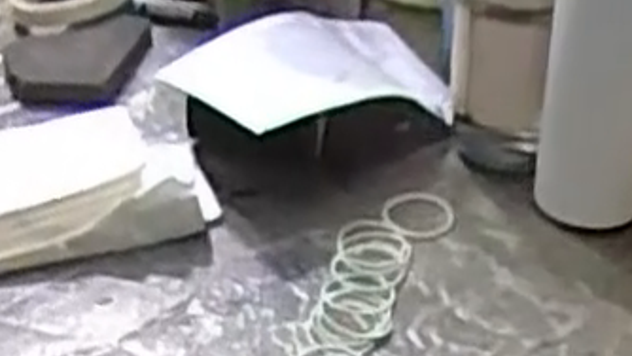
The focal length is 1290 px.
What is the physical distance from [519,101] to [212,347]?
0.241m

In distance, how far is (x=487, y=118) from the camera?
0.805 meters

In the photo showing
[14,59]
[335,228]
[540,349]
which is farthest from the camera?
[14,59]

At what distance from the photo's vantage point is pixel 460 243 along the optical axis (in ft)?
2.486

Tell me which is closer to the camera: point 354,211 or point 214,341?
point 214,341

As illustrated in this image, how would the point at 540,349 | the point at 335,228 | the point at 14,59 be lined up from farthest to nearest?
the point at 14,59
the point at 335,228
the point at 540,349

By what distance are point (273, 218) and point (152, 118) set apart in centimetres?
14.5

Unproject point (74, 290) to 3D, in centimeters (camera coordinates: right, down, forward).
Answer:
(-13.8, 6.4, 73.2)

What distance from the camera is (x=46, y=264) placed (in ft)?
2.438

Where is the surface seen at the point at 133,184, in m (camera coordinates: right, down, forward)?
(-0.106, 0.004, 0.748)

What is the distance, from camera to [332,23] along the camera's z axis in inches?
35.44

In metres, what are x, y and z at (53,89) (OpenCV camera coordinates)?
(-0.179, -0.060, 0.875)

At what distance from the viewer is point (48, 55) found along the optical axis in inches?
35.98

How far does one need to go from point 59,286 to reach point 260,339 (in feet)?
0.407

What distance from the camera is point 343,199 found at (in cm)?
79.7

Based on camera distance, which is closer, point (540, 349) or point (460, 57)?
point (540, 349)

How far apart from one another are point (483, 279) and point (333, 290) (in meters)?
0.085

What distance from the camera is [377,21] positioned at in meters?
0.913

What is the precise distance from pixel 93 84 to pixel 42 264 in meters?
0.179

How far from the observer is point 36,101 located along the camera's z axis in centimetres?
86.9

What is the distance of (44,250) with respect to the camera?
2.445 feet
